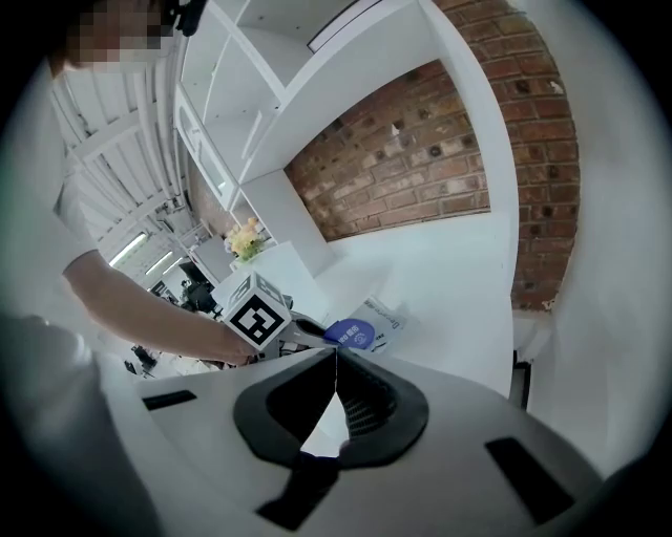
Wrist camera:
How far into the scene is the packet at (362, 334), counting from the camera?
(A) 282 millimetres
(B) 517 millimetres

A

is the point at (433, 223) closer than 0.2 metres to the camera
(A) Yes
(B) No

B

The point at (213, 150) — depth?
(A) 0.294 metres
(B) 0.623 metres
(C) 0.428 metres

C

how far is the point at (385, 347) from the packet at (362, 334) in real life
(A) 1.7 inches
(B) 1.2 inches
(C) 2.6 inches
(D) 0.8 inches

C

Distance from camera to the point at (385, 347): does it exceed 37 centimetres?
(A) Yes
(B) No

B

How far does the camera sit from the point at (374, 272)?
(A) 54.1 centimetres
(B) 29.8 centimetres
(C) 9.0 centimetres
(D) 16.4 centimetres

A

